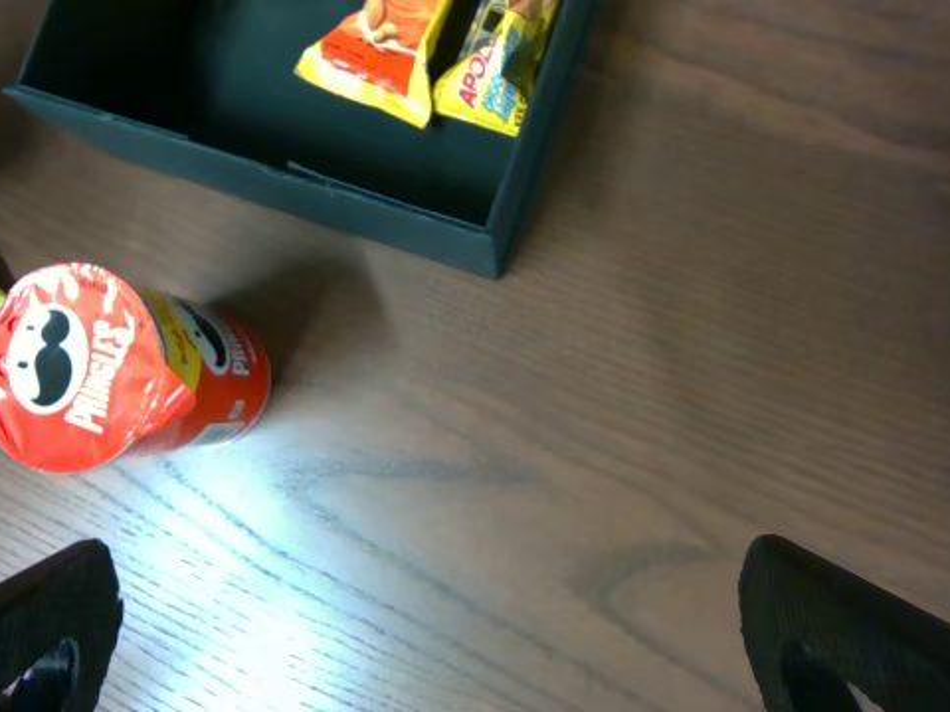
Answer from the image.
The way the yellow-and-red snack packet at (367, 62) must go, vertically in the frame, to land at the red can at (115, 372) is down.
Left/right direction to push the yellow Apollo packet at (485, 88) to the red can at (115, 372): left.
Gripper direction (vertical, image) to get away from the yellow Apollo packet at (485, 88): down.
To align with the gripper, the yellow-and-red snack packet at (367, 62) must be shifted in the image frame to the right.
